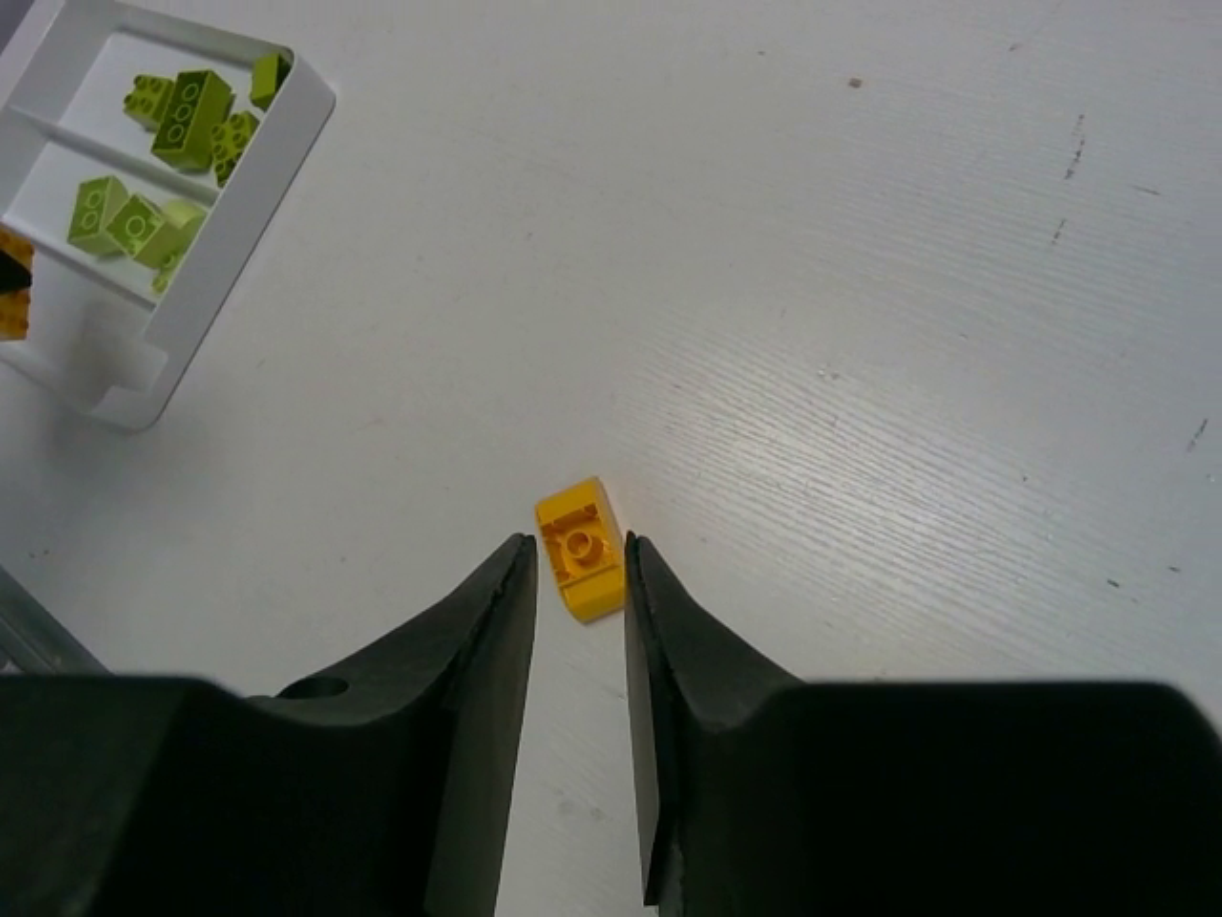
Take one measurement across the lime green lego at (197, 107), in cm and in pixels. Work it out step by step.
Real size ≈ 7.0 cm
Edges: (176, 167), (211, 70)
Apparent size = √((211 - 176)² + (167 - 70)²) = 103 px
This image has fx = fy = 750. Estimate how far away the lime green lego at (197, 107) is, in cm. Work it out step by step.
Depth = focal length · real size / apparent size = 750 · 7.0 / 103 = 51.0 cm
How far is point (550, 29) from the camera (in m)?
0.452
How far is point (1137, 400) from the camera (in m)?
0.306
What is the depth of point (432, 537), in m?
0.395
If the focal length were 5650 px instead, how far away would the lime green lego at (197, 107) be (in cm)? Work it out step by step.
Depth = focal length · real size / apparent size = 5650 · 7.0 / 103 = 384.0 cm
